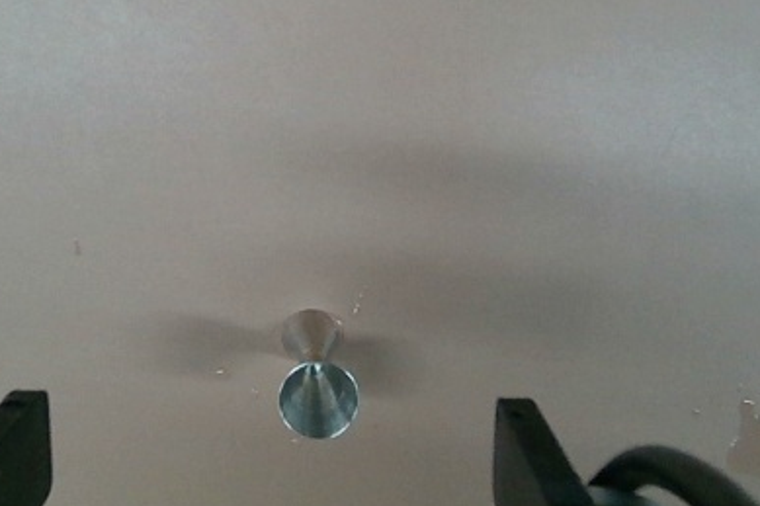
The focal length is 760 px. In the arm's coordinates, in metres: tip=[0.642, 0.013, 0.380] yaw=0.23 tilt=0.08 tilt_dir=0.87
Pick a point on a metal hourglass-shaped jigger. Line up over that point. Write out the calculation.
Metal hourglass-shaped jigger: pixel (317, 393)
Where the gripper would land: (271, 215)
Gap right in the picture: about 0.027 m
Gap up in the picture: about -0.099 m
Picture right, in the arm's axes = (cos(yaw), sin(yaw)) = (cos(0.23), sin(0.23)) = (0.974, 0.228)
Picture up, in the arm's axes = (-sin(yaw), cos(yaw)) = (-0.228, 0.974)
Move = gap right * picture right + gap up * picture up = 0.027 * (0.974, 0.228) + (-0.099) * (-0.228, 0.974) = (0.049, -0.090) m
New position = tip + move = (0.642, 0.013) + (0.049, -0.090) = (0.691, -0.077) m
Length of the move = sqrt(0.049^2 + (-0.090)^2) = 0.102 m
Already lined up (within 0.02 m)? 0.102 >= 0.02, so no
